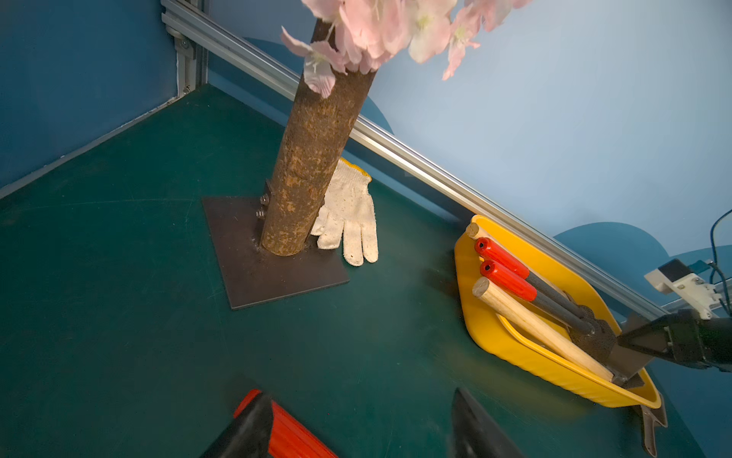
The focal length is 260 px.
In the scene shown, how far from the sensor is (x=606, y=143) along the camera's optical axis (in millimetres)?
430

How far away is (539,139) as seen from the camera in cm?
44.4

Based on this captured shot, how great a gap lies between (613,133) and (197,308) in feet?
2.082

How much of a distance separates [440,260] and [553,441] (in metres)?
0.268

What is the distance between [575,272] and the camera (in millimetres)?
546

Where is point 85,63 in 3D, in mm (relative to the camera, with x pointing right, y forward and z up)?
(-303, 282, 192)

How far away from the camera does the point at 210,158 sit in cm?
34.1

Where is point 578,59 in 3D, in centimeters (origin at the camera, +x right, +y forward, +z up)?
(31.3, 36.9, 25.6)

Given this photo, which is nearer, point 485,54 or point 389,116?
point 485,54

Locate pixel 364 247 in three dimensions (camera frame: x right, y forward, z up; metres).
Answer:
(0.004, 0.368, 0.001)

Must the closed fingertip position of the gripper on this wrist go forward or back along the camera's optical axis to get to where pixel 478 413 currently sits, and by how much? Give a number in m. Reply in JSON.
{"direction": "back", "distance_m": 0.019}

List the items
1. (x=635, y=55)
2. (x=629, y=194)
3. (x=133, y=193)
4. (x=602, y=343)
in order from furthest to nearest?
(x=629, y=194)
(x=602, y=343)
(x=635, y=55)
(x=133, y=193)

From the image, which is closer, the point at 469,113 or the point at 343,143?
the point at 343,143

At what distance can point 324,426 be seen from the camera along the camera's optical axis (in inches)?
8.76

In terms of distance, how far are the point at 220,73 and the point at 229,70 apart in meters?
0.016

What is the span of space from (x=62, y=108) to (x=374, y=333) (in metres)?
0.412

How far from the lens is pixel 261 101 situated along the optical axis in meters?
0.449

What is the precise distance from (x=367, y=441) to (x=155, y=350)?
19.2cm

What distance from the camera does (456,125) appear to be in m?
0.450

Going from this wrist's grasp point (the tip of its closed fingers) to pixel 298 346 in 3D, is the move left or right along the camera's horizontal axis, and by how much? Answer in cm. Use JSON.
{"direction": "left", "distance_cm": 6.1}

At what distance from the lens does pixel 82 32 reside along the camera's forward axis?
0.269m

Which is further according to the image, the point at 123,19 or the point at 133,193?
the point at 123,19

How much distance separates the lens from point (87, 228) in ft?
0.744

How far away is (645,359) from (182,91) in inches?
33.17

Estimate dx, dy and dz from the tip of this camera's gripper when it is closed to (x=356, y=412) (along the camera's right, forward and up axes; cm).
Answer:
(-0.4, 14.6, -9.3)

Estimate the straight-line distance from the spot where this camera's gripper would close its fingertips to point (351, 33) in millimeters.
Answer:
157

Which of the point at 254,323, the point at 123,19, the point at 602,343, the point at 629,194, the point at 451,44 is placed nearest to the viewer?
the point at 451,44
